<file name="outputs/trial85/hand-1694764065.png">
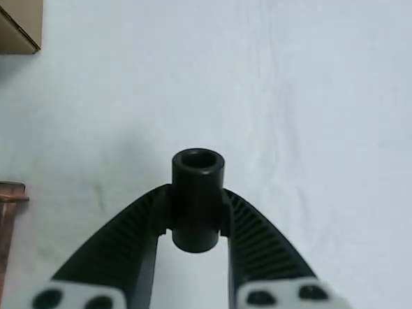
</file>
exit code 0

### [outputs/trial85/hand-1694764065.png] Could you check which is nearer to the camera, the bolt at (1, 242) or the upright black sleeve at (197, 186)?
The upright black sleeve.

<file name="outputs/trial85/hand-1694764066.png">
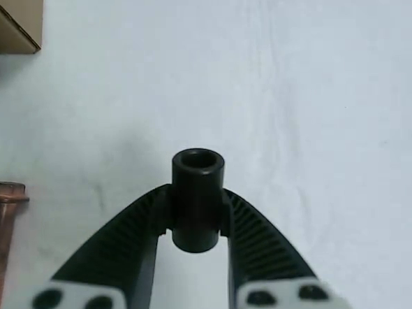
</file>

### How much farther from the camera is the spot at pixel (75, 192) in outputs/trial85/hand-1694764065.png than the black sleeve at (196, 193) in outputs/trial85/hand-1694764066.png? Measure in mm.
52 millimeters.

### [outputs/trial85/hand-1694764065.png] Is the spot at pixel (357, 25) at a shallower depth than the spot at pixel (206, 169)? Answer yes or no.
No.

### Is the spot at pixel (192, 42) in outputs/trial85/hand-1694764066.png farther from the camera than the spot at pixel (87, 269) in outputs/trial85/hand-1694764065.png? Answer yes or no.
Yes.

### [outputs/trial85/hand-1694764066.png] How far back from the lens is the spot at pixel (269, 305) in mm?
74 millimeters.

